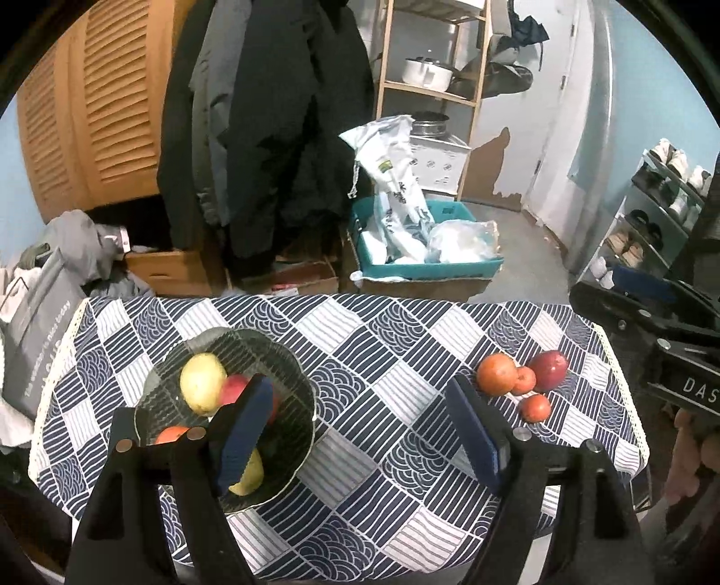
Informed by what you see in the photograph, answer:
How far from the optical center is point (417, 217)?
23.24 inches

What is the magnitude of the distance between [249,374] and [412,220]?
46.0cm

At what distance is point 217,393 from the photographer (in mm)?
287

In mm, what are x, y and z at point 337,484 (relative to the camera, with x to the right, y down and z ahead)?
(-23, 196, 253)

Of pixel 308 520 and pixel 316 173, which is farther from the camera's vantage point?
pixel 316 173

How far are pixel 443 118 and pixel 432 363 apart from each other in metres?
0.800

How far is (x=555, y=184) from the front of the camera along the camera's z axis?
136.6 centimetres

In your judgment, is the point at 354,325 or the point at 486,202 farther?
the point at 486,202

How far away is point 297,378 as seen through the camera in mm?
328

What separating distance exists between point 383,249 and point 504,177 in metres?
1.471

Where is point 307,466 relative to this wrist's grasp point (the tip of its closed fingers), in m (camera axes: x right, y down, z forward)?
(-0.057, 0.152, 0.142)

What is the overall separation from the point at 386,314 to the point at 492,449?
0.362 metres

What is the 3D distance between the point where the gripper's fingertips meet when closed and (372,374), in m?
0.228

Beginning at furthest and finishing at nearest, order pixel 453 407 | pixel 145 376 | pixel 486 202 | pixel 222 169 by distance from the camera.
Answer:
pixel 486 202 > pixel 222 169 > pixel 145 376 > pixel 453 407

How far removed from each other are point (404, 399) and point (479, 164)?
65.44 inches

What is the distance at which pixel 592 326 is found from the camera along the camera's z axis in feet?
1.486

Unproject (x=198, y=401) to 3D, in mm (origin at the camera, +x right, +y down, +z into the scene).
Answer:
(-191, 117, 276)

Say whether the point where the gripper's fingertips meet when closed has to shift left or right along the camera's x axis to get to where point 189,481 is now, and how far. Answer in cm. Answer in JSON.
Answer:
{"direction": "left", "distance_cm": 4.5}

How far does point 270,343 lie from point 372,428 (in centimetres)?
16.6

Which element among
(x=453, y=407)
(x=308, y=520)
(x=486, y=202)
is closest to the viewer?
(x=453, y=407)

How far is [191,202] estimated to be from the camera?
511 millimetres

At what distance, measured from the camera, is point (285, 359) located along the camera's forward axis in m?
0.337

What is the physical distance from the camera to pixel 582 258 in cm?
117.1

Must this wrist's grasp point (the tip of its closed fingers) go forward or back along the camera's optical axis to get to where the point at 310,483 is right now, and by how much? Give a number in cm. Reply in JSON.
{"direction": "forward", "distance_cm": 12.8}

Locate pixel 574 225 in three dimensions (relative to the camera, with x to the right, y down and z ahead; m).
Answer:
(1.384, -0.501, 1.312)

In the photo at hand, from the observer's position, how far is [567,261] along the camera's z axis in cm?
128.3

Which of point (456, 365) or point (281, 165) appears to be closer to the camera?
point (456, 365)
